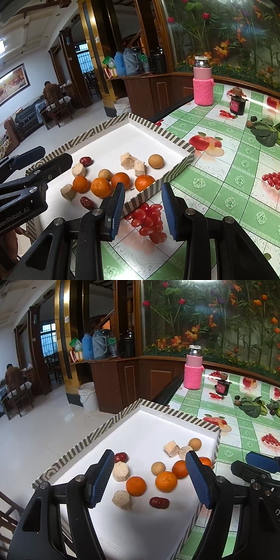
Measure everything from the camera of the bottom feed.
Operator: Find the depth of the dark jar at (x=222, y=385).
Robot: Approximately 18.0 inches.
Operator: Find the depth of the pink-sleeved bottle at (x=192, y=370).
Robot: Approximately 18.6 inches.
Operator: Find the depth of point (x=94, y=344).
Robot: Approximately 50.3 inches.
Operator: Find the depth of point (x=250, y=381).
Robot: Approximately 18.9 inches.
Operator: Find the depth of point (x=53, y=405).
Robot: Approximately 86.5 inches.
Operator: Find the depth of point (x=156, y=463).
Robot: Approximately 8.3 inches.
